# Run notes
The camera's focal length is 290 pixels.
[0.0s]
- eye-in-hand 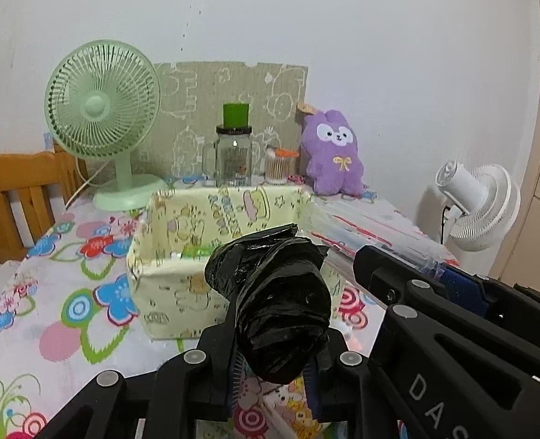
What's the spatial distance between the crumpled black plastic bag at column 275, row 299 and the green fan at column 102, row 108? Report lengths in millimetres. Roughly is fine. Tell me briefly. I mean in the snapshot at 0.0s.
approx 444 millimetres
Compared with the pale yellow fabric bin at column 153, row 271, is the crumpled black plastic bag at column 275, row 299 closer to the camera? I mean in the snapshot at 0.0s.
yes
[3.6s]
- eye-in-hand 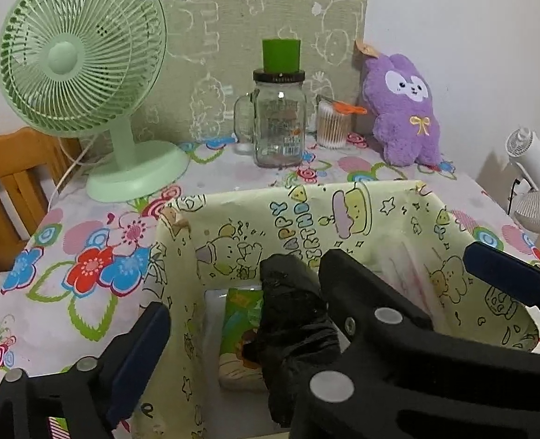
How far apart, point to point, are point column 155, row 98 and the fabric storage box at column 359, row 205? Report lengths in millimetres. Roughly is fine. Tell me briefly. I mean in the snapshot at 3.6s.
It comes to 424 millimetres.
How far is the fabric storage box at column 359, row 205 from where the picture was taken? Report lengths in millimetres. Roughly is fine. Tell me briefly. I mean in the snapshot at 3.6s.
199 millimetres from the camera.
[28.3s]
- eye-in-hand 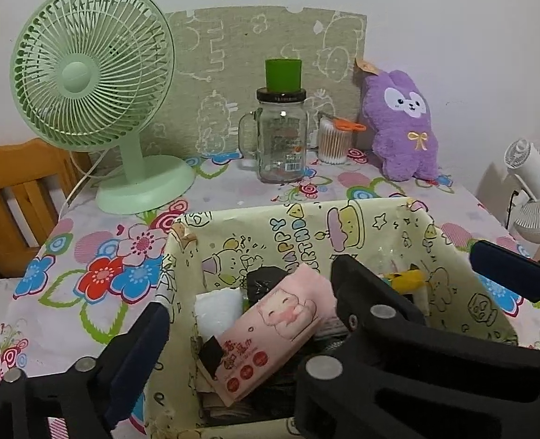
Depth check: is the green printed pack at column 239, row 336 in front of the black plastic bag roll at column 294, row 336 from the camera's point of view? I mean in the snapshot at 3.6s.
no
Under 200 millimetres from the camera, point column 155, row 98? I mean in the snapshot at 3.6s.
no
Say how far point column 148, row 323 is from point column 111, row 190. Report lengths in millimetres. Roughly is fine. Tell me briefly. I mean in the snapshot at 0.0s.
My estimate is 410 millimetres.
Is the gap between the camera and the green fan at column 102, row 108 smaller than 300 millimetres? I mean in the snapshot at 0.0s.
no
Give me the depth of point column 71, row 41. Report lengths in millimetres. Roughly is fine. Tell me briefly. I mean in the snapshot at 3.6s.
It's roughly 188 millimetres from the lens.
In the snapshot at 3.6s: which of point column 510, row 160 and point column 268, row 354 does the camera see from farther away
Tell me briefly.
My answer is point column 510, row 160.
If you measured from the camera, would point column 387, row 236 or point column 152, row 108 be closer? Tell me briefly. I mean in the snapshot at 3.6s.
It looks like point column 387, row 236 is nearer.
